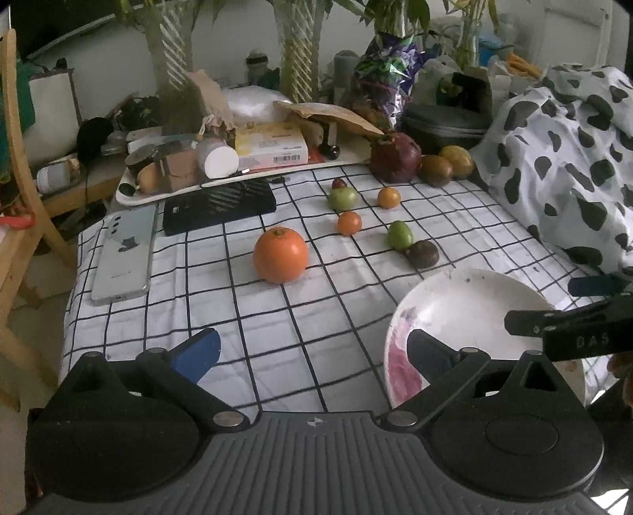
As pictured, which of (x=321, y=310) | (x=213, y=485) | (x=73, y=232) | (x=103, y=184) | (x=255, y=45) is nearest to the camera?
(x=213, y=485)

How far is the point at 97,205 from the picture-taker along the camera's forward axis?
62.9 centimetres

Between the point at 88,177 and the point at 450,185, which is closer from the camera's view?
the point at 450,185

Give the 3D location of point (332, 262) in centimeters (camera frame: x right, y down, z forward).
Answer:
(1.8, -0.1, 30.0)

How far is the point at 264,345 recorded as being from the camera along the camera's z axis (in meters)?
0.234

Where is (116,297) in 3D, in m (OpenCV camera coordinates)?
(-0.204, 0.035, 0.254)

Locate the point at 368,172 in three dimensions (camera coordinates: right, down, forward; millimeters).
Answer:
(83, -139, 431)

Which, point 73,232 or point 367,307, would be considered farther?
point 73,232

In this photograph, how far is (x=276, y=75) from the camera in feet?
2.328

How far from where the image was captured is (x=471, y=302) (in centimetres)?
25.0

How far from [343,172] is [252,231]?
7.02 inches

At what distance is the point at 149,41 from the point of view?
0.334 meters

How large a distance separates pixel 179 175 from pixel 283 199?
146 millimetres

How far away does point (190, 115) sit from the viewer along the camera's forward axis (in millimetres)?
450

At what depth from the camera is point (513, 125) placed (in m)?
0.378

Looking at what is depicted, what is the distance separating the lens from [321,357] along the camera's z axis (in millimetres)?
227

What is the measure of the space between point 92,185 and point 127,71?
17.45 inches

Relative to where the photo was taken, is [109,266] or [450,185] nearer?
[109,266]

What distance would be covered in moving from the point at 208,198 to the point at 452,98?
1.897 ft

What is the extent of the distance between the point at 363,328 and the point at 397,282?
66 millimetres

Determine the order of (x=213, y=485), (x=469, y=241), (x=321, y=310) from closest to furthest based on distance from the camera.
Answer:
(x=213, y=485) → (x=321, y=310) → (x=469, y=241)

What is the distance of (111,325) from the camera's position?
23.5 centimetres

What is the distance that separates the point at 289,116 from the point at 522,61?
29.68 inches
